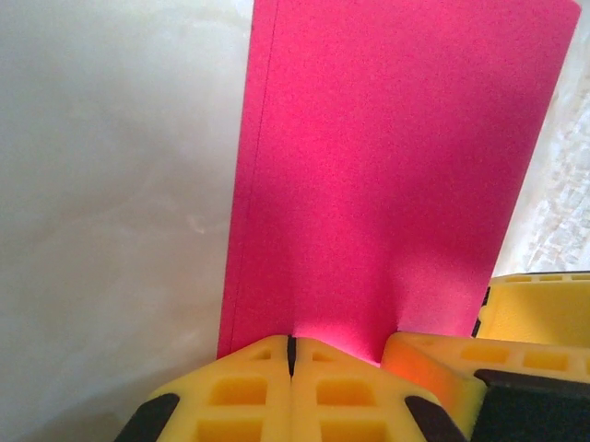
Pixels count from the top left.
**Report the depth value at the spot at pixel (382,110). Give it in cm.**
It's roughly 8.3 cm from the lens.

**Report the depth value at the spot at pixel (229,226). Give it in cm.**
It's roughly 7.1 cm from the lens.

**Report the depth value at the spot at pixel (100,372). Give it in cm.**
It's roughly 6.4 cm from the lens.

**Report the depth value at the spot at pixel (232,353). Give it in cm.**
It's roughly 8.0 cm from the lens.

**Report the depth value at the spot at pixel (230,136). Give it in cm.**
It's roughly 6.5 cm from the lens.

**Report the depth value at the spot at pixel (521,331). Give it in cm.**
It's roughly 14.3 cm from the lens.

